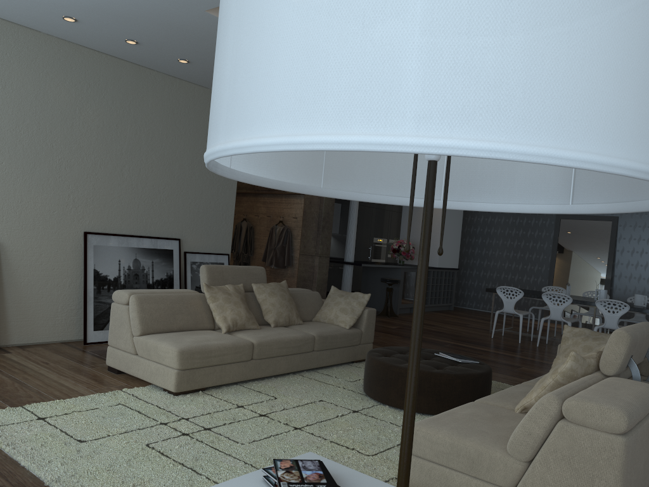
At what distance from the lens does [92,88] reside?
5.76 meters

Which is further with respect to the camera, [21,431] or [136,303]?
[136,303]

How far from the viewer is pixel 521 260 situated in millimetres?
12415

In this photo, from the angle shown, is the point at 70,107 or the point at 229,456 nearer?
the point at 229,456

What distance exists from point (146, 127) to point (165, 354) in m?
3.04

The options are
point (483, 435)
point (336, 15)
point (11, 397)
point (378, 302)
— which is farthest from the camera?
point (378, 302)

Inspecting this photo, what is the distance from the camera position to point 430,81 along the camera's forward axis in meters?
0.54

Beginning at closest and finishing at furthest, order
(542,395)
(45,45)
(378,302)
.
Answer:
(542,395), (45,45), (378,302)

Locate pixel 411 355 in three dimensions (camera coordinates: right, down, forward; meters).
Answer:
(0.14, 0.17, 0.88)

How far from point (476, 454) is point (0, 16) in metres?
5.26

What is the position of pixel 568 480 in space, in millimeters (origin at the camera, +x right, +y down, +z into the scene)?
(1032, 1002, 2380)

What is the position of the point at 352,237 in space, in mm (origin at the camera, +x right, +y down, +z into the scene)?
(493, -108, 10049)

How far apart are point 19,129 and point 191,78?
2.01 m

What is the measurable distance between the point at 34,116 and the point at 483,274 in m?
10.1

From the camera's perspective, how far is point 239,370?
4.62 metres

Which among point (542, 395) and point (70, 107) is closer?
point (542, 395)

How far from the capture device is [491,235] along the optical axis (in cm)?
1289

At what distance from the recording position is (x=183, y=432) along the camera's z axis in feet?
11.3

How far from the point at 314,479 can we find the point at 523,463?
0.94m

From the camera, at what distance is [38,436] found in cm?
315

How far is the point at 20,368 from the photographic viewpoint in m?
4.59

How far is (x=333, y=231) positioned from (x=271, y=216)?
12.5ft

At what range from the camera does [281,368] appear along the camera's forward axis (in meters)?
5.00
